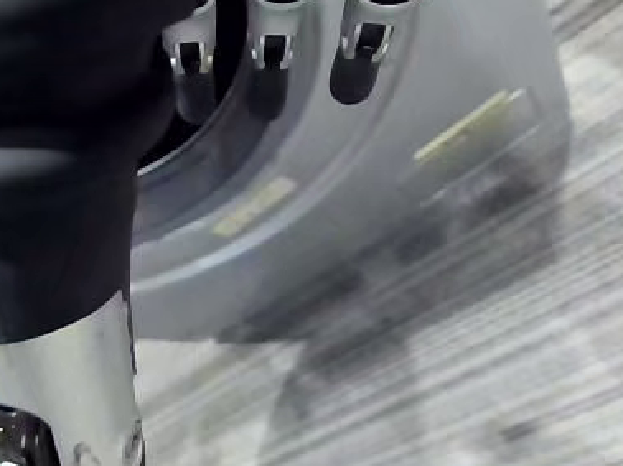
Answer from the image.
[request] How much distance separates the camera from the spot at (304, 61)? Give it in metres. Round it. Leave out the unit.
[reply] 0.34
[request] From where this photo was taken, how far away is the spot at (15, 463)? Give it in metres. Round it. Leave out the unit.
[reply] 0.07
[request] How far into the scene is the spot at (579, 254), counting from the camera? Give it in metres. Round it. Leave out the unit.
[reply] 0.57
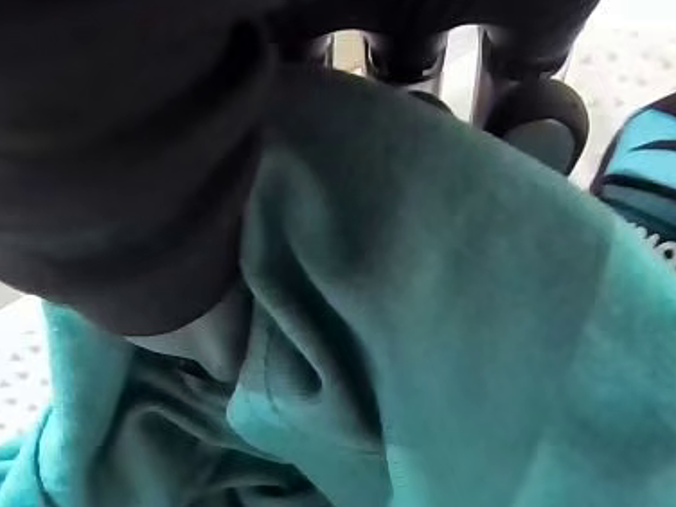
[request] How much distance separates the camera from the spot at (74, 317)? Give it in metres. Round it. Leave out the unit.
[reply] 0.09
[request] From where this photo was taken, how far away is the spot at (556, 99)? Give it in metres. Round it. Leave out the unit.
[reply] 0.09
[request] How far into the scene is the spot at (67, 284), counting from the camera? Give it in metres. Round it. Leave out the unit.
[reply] 0.06
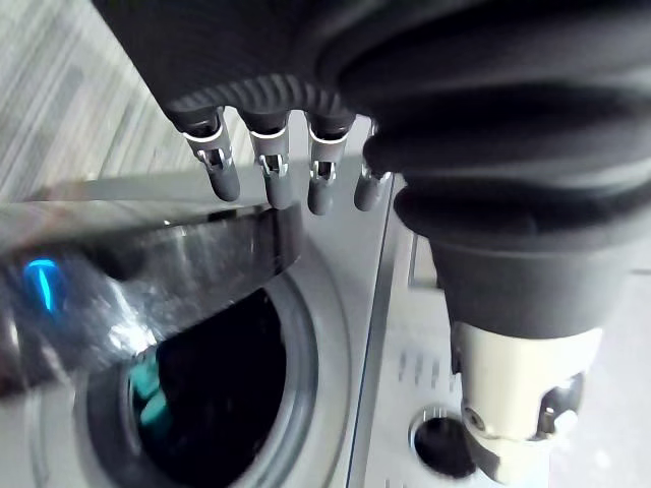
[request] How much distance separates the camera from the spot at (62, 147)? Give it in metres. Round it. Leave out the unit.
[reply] 0.61
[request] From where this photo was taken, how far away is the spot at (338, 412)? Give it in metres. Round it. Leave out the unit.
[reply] 0.27
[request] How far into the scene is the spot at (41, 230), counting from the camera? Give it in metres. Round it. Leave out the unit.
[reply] 0.06
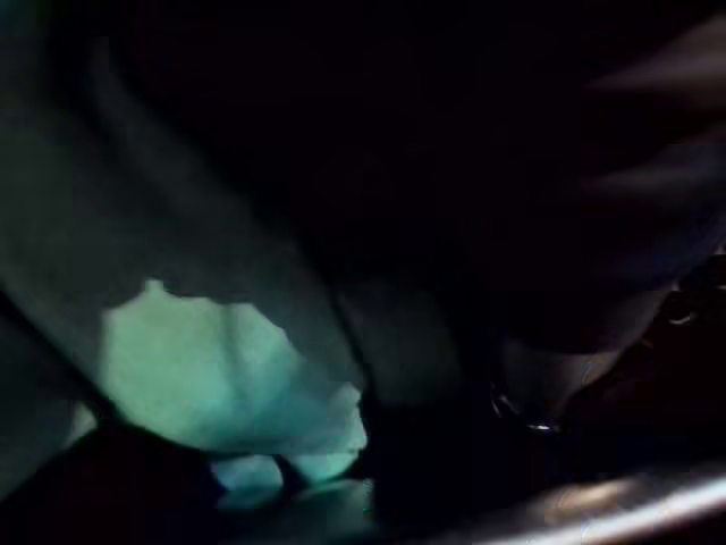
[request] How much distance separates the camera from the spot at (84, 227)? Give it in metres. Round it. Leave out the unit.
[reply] 0.07
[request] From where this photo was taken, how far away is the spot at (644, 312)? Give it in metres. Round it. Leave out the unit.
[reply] 0.06
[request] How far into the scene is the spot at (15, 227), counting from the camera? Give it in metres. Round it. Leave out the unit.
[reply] 0.07
